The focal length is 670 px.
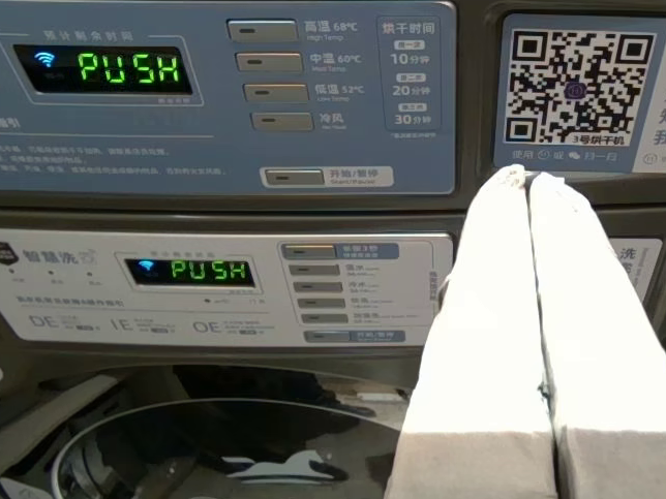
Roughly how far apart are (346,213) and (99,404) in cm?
32.9

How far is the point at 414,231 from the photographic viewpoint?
0.36 metres

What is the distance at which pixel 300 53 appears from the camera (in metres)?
0.29

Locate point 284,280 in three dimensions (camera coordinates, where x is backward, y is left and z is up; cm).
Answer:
(-40.4, 2.5, -1.7)

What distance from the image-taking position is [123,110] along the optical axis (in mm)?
327

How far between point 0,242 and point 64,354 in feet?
0.37

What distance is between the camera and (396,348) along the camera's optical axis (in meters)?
0.45

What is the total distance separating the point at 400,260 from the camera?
38.2 centimetres

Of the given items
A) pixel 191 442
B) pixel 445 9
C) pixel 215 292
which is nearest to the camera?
pixel 445 9

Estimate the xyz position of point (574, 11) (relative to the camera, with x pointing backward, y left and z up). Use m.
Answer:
(-0.262, -0.097, 0.097)

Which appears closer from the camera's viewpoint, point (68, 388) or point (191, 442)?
point (68, 388)

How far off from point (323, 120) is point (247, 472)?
440 mm

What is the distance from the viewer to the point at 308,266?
1.288 feet

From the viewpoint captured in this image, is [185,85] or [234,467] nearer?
[185,85]

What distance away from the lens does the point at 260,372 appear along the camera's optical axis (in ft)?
1.71

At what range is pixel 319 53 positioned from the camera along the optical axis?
0.29 metres

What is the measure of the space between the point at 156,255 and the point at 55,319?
10.9 centimetres

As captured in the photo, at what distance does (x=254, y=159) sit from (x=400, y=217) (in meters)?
0.08

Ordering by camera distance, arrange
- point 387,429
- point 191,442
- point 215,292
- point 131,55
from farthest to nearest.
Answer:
point 191,442, point 387,429, point 215,292, point 131,55

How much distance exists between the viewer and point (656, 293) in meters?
0.40

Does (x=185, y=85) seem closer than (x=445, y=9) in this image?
No

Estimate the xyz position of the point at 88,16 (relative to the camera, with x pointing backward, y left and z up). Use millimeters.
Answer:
(-293, 95, 93)

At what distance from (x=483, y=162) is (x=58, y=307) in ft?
0.92
